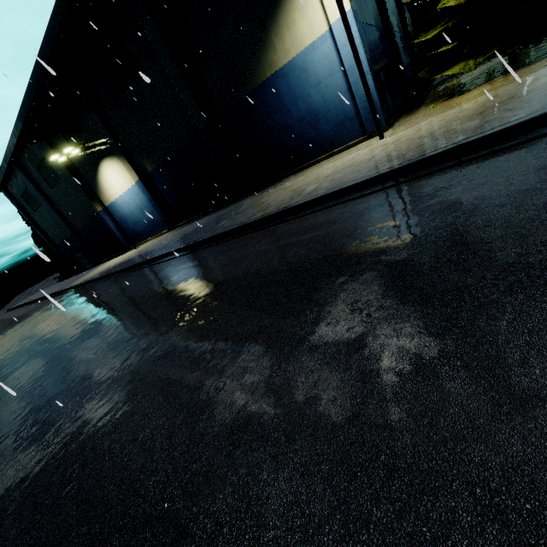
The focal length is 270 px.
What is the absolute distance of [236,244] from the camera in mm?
8711

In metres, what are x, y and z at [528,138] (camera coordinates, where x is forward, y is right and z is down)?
(4.66, 4.34, -2.29)

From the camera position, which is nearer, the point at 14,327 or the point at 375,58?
the point at 375,58

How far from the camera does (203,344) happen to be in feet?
13.4

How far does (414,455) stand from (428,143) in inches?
292

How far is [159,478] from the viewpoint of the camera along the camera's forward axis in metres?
2.39

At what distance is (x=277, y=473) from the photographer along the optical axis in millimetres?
1937

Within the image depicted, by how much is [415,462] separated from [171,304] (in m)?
5.91

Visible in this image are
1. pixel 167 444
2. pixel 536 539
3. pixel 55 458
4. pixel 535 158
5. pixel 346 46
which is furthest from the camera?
pixel 346 46

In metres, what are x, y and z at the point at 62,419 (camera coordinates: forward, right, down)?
(4.19, -3.23, 2.23)

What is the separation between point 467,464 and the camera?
4.90ft

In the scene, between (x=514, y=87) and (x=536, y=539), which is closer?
(x=536, y=539)

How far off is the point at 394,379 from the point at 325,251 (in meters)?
2.99

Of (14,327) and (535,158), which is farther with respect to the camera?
(14,327)

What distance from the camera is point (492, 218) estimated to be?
10.9ft

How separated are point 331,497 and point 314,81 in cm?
1710

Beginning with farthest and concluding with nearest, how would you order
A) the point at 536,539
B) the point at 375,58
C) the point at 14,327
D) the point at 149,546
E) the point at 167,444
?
the point at 14,327, the point at 375,58, the point at 167,444, the point at 149,546, the point at 536,539

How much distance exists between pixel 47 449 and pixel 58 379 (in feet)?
8.59

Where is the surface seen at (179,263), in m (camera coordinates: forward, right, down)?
(10.43, -3.57, -0.37)

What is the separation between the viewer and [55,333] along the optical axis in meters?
10.3

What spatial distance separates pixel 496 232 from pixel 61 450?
19.2 ft

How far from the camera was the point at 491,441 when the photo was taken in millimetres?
1527

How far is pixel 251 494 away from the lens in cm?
190
